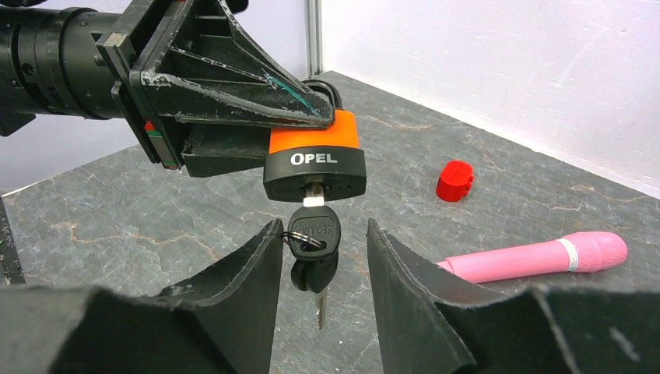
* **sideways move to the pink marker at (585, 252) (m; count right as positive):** 0.28
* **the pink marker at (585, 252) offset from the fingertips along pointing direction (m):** 0.10
